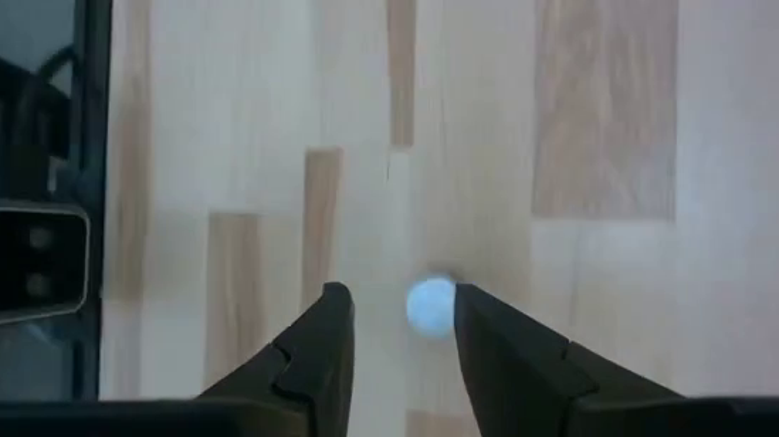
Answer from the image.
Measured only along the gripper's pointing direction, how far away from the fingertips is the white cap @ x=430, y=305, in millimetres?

43

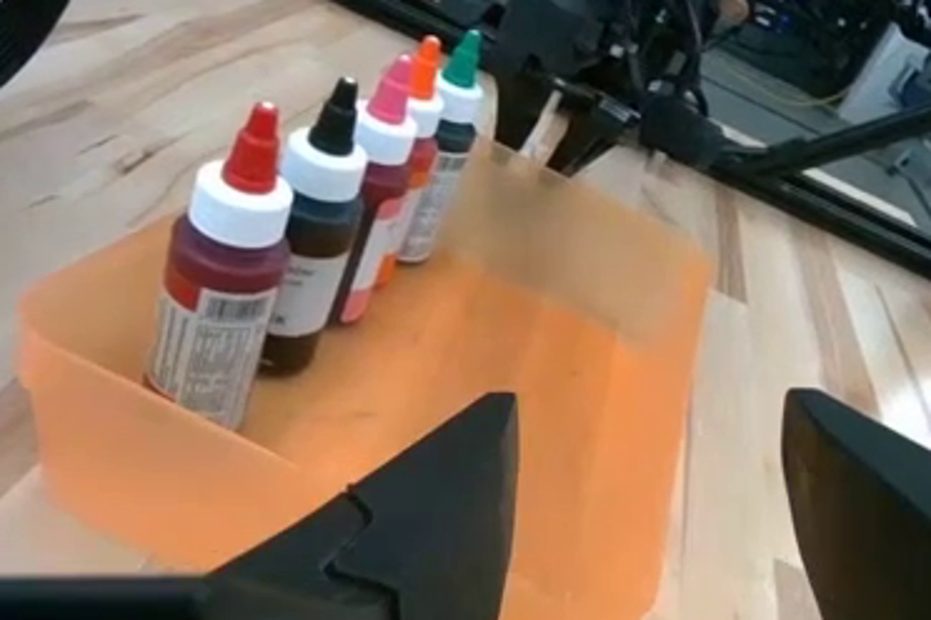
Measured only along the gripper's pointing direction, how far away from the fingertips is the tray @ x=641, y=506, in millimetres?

133

